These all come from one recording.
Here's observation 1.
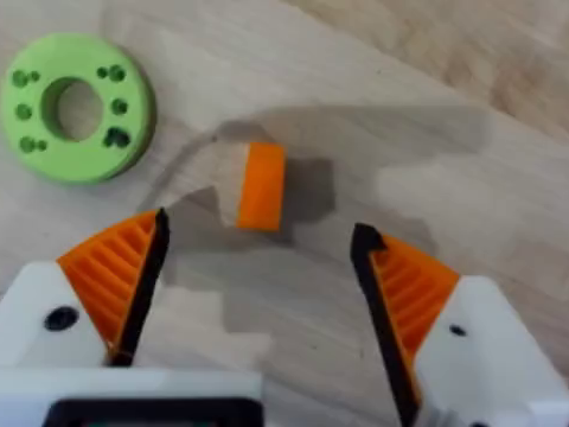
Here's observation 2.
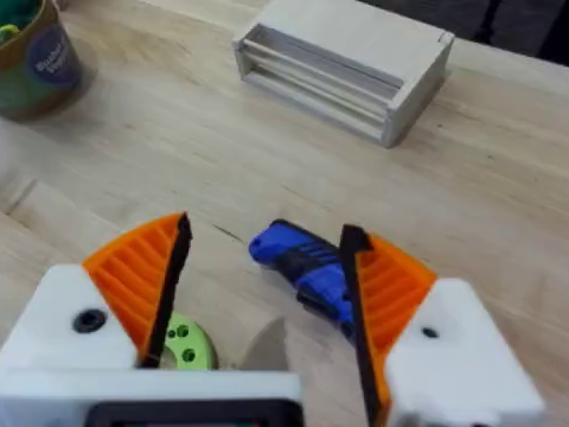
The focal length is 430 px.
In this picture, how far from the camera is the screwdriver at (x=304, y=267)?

33.0 cm

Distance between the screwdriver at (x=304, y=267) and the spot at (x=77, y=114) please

32.7 cm

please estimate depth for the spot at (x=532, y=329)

33.4 cm

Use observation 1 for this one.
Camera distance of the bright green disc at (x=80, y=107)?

26.7 cm

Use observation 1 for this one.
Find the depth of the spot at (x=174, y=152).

27.6 cm

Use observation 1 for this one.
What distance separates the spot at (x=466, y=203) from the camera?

29.3 cm

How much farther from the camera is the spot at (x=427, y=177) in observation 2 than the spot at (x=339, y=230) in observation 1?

11.1 cm

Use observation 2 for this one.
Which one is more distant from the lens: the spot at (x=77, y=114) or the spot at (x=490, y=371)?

The spot at (x=77, y=114)

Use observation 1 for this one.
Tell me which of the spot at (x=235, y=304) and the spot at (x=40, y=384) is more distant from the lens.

The spot at (x=235, y=304)

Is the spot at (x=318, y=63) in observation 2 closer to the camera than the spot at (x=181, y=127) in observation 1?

Nope

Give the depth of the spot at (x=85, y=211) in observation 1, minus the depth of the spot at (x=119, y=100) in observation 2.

-20.2 cm

